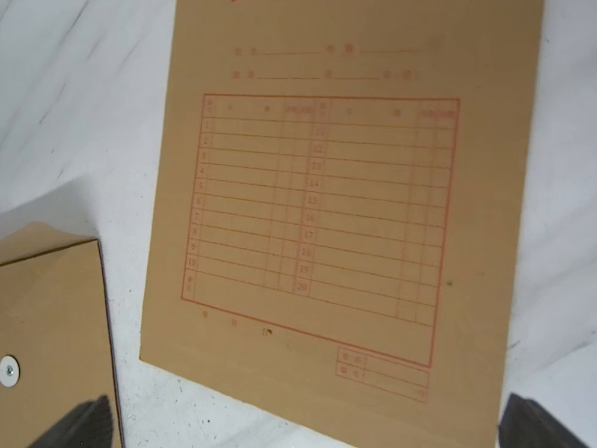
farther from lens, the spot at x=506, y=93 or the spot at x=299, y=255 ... the spot at x=299, y=255
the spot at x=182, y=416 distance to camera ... 300 mm
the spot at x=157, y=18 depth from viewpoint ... 305 mm
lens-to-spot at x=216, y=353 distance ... 283 mm
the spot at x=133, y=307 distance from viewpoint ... 319 mm
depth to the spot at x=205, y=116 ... 284 mm
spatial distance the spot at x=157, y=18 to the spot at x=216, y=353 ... 238 mm
